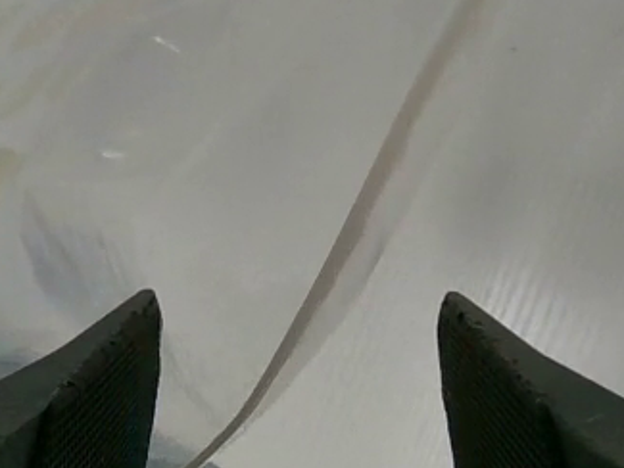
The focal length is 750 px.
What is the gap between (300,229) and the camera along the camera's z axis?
0.344m

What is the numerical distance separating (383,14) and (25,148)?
205mm

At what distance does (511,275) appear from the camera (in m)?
0.310

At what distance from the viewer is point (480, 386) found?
11.9 centimetres

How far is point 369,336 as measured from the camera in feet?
1.096

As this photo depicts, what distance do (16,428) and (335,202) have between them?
262 millimetres

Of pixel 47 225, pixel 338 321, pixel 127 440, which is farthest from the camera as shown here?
pixel 47 225

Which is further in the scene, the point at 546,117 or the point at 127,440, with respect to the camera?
the point at 546,117

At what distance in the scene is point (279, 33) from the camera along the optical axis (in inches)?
13.51

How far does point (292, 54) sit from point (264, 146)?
43 mm

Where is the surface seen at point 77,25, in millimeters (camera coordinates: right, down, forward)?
(-120, -106, 385)

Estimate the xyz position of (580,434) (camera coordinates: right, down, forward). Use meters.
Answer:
(0.029, 0.022, 0.080)

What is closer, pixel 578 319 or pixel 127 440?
pixel 127 440

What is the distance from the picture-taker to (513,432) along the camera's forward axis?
0.101 meters

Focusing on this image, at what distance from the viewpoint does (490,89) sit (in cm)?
30.9

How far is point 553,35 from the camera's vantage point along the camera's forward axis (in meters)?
0.299

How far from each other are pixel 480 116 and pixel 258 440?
0.597ft

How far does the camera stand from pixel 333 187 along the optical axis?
33.7 cm

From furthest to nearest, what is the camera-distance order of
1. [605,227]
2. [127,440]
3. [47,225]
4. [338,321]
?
[47,225], [338,321], [605,227], [127,440]

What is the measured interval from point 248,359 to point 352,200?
0.092 meters

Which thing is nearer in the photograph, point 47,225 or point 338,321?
point 338,321

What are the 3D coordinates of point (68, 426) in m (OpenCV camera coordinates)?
(-0.032, 0.025, 0.097)

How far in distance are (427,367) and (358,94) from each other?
0.122m
